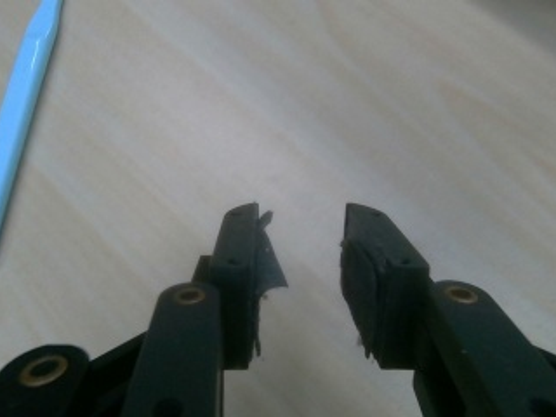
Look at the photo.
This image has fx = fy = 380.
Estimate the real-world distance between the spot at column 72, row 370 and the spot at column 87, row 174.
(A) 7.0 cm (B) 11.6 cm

(B)

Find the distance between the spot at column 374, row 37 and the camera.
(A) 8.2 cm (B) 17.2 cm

(B)

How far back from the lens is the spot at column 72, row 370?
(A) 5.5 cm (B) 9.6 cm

(A)

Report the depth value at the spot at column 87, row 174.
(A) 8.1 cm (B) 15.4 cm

(B)

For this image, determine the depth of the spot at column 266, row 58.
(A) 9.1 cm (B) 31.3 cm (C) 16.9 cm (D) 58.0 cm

(C)

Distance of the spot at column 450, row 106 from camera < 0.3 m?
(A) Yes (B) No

(A)

